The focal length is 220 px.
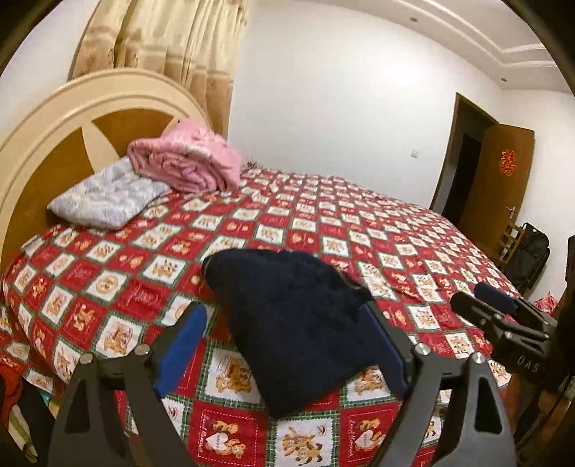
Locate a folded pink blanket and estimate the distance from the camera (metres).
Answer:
[187, 162], 0.771 metres

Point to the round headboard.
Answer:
(54, 126)

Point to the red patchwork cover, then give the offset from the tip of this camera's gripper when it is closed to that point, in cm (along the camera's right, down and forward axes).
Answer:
(359, 230), offset (28.6, -8.9, 63.3)

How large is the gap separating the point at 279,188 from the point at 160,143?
1.988 feet

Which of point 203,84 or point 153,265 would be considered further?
point 203,84

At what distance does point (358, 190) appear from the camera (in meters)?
1.415

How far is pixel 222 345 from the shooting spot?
0.953 ft

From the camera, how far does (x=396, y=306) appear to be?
0.432 m

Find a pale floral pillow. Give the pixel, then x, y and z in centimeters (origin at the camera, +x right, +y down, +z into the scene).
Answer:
(104,194), at (-60.4, -17.4, 55.7)

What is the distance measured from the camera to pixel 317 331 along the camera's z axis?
277 millimetres

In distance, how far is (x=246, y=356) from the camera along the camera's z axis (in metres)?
0.246

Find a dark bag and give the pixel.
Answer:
(532, 259)

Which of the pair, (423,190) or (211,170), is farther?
(423,190)

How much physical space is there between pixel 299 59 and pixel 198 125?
5.031ft

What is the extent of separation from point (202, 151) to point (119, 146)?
385 mm

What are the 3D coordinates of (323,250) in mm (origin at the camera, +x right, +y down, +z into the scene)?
(115, 15, 591)

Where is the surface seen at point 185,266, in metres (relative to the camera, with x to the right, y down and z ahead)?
(-0.199, 0.044, 0.423)

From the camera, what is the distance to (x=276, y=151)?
2.157 metres

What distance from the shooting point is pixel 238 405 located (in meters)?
0.220

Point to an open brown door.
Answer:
[503, 172]

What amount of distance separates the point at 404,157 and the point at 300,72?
1.463m

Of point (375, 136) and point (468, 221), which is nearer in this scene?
point (375, 136)

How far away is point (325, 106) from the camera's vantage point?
6.223ft
